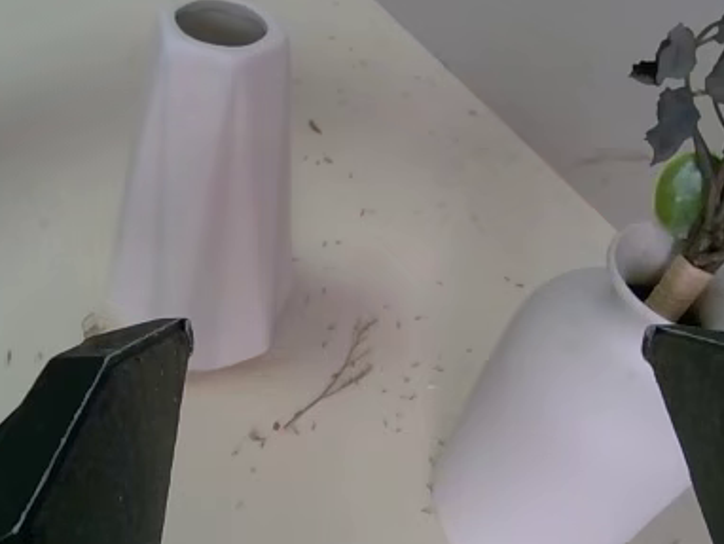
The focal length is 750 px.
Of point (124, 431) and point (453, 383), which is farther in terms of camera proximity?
point (453, 383)

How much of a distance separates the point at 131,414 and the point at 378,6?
552 mm

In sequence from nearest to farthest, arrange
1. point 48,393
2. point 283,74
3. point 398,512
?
point 48,393 < point 283,74 < point 398,512

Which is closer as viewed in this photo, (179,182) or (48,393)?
(48,393)

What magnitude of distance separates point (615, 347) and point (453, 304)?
0.566 ft

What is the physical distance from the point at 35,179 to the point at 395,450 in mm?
225

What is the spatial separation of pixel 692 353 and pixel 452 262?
31.0 centimetres

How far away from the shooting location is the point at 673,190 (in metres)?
0.215

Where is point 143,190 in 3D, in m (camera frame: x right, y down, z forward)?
(-0.078, -0.029, 0.267)

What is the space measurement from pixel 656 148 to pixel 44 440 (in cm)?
16.8

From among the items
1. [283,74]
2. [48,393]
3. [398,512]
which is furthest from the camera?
[398,512]

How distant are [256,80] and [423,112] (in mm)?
271

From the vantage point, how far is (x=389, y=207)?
0.424 metres

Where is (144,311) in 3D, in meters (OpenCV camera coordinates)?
(-0.087, 0.016, 0.303)

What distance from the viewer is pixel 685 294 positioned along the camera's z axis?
222 millimetres

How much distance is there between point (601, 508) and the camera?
23.9 centimetres

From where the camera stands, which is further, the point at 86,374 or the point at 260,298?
the point at 260,298

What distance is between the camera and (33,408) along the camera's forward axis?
6.9 cm

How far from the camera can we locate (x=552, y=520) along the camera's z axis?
251 mm

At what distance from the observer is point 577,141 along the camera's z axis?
51.0 centimetres

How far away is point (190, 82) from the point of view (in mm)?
234

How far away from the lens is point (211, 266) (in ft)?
0.917

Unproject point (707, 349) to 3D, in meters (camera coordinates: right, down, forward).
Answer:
(0.042, 0.009, 0.091)
